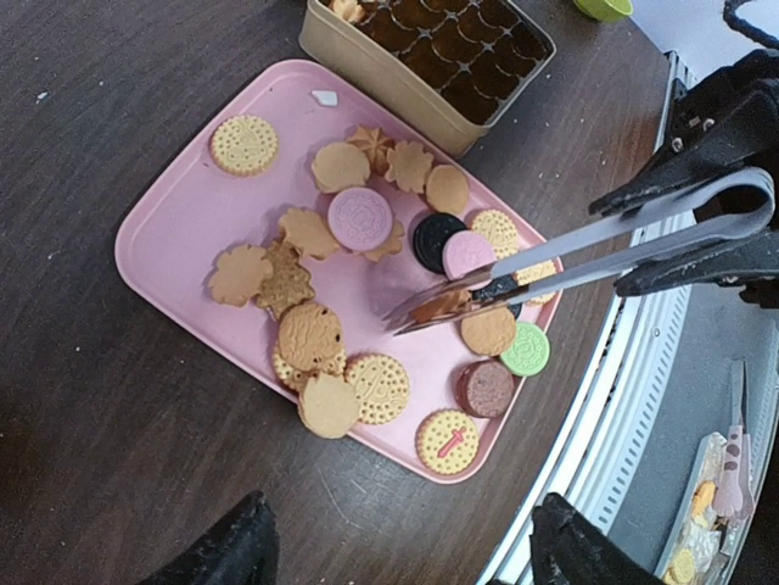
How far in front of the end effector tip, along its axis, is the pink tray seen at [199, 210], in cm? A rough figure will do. roughly 19cm
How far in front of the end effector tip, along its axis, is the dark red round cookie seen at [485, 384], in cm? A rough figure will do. roughly 18cm
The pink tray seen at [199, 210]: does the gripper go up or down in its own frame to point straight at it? up
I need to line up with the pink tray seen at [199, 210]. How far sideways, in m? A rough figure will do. 0.14m to the left
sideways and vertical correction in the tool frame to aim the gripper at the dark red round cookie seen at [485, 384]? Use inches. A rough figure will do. 2in to the right and 3in down
